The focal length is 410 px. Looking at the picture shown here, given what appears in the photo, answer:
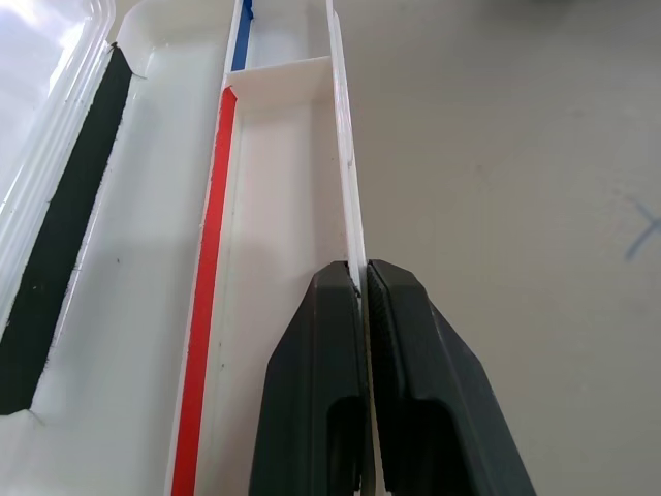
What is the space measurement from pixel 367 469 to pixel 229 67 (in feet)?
0.465

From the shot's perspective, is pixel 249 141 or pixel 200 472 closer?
pixel 200 472

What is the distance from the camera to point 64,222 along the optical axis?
12.7 centimetres

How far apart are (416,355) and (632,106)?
15.8 cm

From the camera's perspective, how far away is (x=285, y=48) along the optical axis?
0.541ft

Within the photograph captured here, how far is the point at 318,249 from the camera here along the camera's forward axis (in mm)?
114

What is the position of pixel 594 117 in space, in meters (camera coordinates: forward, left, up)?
(0.157, -0.103, 0.052)

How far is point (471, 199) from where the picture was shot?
0.456 feet

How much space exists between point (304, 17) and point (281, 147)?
74mm

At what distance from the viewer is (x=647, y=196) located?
0.134 metres

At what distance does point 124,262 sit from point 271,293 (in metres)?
0.053

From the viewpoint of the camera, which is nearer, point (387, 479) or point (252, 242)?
point (387, 479)

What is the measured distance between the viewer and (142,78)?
0.171 m

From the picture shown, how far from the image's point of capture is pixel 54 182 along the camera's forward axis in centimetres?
12.8

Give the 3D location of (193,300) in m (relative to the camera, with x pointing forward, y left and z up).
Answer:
(0.107, 0.036, -0.013)

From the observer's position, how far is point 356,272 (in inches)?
3.52

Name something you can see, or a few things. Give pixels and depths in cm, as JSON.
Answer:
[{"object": "case", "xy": [346, 166], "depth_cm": 11.3}]
